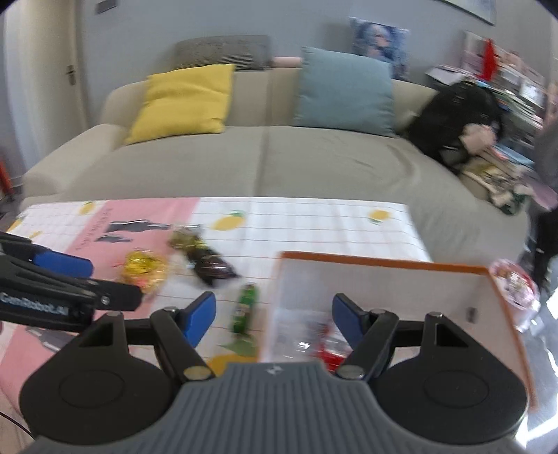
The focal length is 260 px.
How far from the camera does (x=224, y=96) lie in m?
1.000

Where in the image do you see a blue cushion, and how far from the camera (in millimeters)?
[344,91], 966 millimeters

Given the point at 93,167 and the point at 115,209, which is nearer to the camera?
the point at 115,209

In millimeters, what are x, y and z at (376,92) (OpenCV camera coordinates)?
(442, -621, 956)

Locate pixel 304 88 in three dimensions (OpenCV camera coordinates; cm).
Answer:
(12.9, -63.3, 99.5)

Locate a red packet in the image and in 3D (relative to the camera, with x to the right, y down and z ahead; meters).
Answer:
(330,351), at (0.059, 0.123, 0.255)

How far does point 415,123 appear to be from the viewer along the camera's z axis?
2.992ft

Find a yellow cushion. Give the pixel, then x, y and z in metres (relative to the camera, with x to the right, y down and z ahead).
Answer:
(184,103), at (-0.379, -0.553, 0.952)

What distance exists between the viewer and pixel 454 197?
2.154 feet

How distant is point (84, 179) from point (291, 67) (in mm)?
1076

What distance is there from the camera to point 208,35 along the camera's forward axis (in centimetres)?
106.1

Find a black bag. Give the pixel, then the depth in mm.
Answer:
(453, 122), 747 mm

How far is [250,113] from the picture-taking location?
1.122 m

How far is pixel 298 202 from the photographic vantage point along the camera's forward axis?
23.50 inches

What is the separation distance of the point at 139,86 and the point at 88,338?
58.25 inches

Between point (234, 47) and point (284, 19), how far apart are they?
1.019ft

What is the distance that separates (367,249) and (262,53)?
113.5cm

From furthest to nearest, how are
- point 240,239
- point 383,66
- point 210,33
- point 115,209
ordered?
point 210,33
point 383,66
point 115,209
point 240,239

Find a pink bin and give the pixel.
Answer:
(515,290)

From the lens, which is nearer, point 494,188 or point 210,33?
point 494,188

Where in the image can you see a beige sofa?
(264, 161)

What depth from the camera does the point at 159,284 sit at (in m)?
0.389

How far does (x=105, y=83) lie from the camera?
1.177 m
